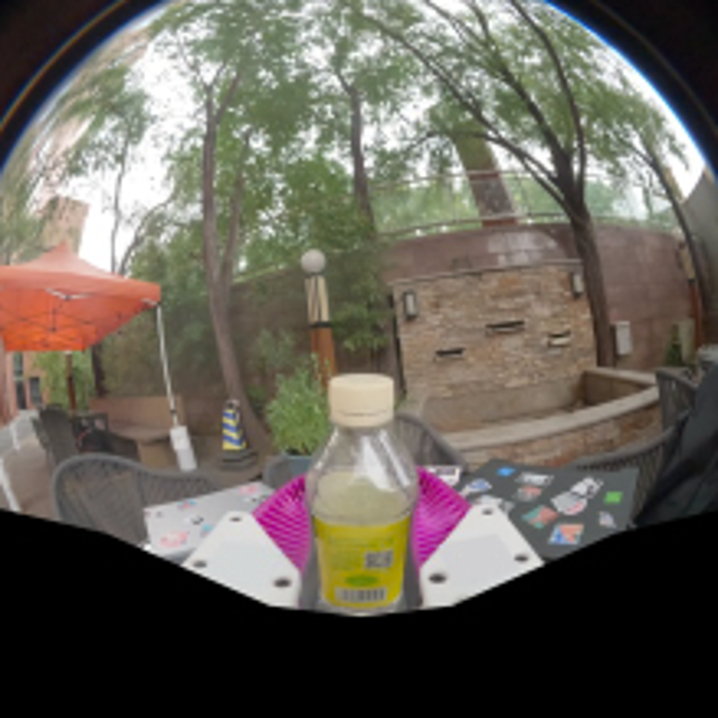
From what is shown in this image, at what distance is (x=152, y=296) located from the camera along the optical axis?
268.7 cm

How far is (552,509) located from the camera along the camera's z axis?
32.0 cm

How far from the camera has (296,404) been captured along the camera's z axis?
56.7 centimetres

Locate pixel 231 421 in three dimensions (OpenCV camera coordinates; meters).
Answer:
(-1.425, 0.695, 2.919)

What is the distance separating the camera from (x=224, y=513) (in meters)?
0.479

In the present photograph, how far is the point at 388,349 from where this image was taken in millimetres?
2958

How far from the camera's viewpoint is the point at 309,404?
57.0cm

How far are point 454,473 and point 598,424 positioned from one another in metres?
1.565

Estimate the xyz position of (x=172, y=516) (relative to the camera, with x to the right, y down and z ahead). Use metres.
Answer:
(-0.390, 0.329, 0.427)

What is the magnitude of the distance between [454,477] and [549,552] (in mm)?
349

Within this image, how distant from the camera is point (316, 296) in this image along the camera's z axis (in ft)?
8.615

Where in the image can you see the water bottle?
[362, 499]

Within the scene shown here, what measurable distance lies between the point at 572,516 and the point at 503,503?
0.444 feet

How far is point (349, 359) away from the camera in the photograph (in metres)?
2.873
